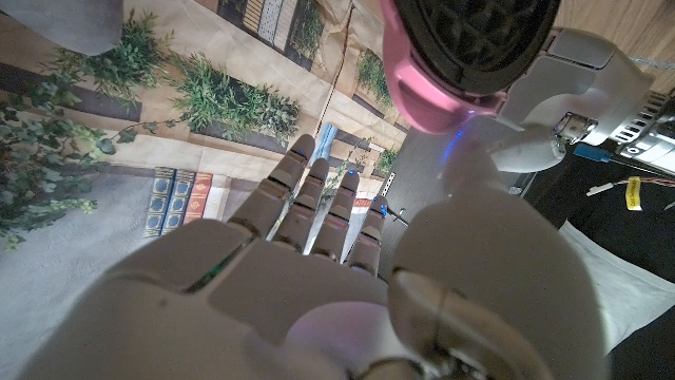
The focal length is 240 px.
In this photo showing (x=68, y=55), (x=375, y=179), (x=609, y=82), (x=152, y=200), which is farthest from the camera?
(x=375, y=179)

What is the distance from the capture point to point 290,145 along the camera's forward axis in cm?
57.6

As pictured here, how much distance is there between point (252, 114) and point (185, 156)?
14.9 centimetres

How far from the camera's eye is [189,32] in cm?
36.1

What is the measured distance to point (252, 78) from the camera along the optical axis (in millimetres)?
457

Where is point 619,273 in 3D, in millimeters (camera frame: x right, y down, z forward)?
(913, 230, 777)

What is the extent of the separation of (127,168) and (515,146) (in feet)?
1.81

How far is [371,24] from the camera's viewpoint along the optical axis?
0.60 m

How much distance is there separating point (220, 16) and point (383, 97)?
19.04 inches

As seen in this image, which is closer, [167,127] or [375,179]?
[167,127]

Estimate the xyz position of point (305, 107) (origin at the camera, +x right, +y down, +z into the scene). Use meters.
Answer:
(-0.086, -0.200, 0.561)

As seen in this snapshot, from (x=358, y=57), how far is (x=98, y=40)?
486 millimetres

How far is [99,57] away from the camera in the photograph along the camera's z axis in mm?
313

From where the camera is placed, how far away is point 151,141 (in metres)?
0.40

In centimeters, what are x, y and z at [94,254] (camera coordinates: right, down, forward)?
(-44.2, 9.4, 42.2)

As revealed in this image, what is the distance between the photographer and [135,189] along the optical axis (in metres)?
0.41

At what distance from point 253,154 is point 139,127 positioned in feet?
0.65

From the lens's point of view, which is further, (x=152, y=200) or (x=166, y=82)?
(x=152, y=200)

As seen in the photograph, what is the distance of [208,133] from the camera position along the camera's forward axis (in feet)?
1.48

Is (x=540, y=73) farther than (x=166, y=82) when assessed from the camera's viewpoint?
No

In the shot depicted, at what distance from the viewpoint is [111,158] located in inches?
14.51

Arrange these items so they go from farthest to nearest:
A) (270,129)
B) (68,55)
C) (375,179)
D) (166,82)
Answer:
(375,179)
(270,129)
(166,82)
(68,55)

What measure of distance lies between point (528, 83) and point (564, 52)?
32mm
